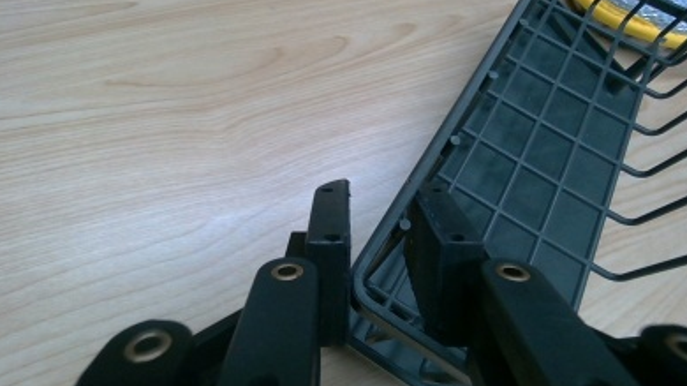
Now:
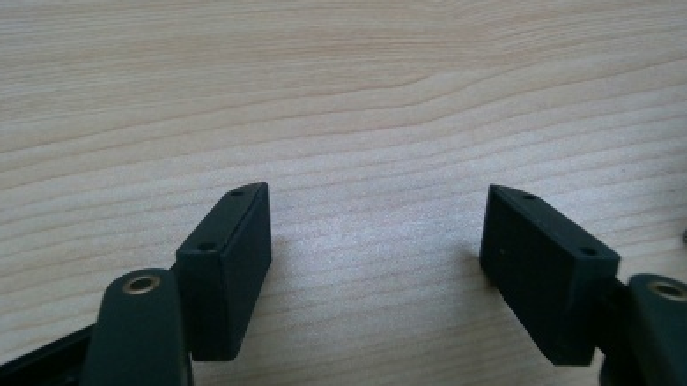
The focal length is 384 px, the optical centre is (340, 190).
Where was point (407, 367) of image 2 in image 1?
out of view
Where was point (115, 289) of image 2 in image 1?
on the gripper
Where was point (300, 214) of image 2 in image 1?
hidden
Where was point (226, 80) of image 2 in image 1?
[32, 251]
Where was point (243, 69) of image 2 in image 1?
[48, 237]
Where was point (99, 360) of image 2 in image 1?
on the gripper
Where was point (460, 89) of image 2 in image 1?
[236, 228]
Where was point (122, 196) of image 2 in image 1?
out of view
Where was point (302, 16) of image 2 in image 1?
[100, 169]
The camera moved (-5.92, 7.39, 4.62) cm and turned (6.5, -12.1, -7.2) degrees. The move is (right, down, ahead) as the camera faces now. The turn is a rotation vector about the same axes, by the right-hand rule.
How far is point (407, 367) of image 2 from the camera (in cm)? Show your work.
Match in image 1: out of view, so can't triangulate
Depth ≈ 9.8 cm
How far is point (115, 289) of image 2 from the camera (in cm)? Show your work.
Match in image 1: it moves with the camera, so can't triangulate
Depth ≈ 6.4 cm
